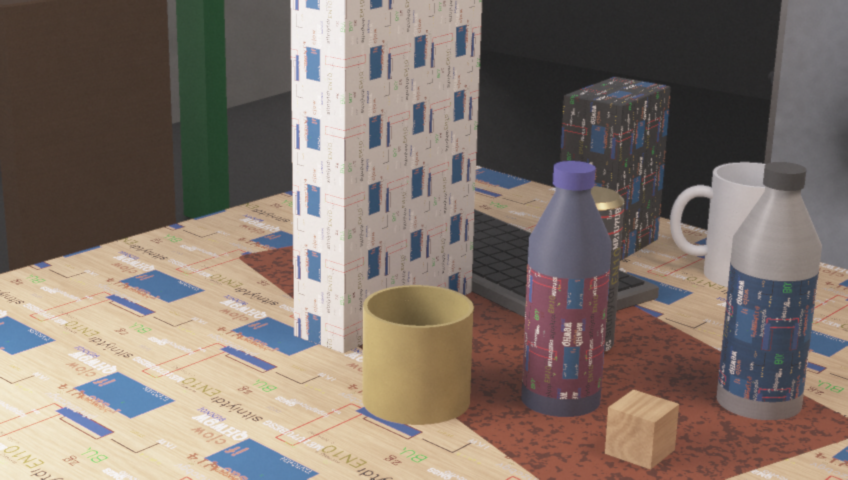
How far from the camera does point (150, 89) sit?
112.15 inches

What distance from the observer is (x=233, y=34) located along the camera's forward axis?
4486 mm

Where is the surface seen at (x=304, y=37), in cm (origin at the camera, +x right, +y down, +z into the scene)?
(-9.3, -15.7, 110.7)

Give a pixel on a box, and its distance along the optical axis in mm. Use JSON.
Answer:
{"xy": [622, 148], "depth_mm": 1338}

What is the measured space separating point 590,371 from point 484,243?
33.6 cm

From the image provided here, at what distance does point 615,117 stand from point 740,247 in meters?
0.307

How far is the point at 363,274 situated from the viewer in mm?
1168

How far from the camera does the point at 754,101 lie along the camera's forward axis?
15.658ft

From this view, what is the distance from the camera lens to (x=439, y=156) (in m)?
1.215

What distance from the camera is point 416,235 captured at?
3.985 ft

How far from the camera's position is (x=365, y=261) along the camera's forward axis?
1.166m

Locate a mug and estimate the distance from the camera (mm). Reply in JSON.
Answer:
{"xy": [417, 356], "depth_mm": 1037}

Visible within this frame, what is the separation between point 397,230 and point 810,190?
5.011 ft

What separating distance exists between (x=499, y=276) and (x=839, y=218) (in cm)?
148.7

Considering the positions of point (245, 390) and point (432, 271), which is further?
point (432, 271)

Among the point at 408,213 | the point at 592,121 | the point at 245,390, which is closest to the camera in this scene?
the point at 245,390

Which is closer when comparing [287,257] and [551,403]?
[551,403]

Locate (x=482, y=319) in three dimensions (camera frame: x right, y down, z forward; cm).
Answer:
(5.1, 6.9, 124.6)

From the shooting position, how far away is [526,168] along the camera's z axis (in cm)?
399.4
